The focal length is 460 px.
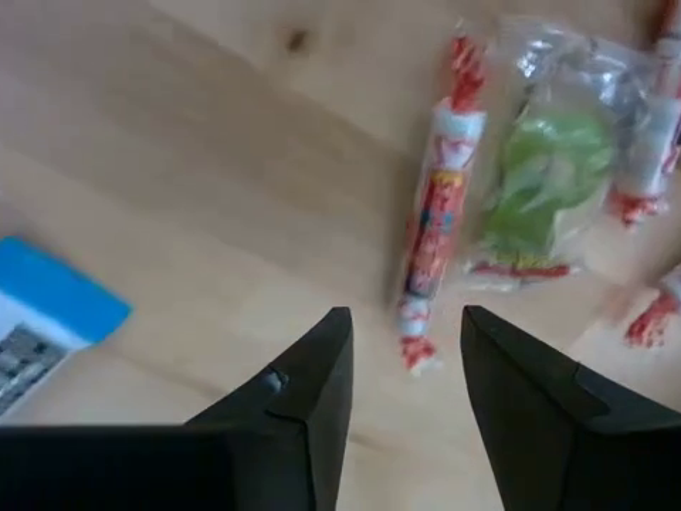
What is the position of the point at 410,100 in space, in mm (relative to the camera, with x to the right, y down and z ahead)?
(17, -36, 107)

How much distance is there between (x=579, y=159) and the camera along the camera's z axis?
0.117 meters

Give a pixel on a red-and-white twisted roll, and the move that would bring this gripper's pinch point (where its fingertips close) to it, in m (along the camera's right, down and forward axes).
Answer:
(437, 227), offset (0.006, -0.025, 0.009)

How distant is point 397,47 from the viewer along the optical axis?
101mm

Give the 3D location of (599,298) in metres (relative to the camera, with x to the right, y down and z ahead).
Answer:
(0.083, 0.014, 0.141)

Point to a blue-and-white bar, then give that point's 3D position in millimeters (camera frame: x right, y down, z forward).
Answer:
(9,327), at (-82, 18, 121)

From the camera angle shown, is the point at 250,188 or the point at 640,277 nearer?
the point at 250,188

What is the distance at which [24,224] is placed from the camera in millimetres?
115

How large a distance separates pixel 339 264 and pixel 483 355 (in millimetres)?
50

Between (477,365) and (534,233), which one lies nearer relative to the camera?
(477,365)

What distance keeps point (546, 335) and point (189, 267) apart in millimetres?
112

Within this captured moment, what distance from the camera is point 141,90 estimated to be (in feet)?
0.336

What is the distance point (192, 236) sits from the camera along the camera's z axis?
0.120 meters

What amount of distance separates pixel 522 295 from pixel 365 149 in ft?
0.223

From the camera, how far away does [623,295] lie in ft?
0.465

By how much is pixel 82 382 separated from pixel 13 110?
7.8cm

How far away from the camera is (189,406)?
5.87 inches

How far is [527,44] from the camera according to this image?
0.337 feet

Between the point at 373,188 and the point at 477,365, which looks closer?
the point at 477,365
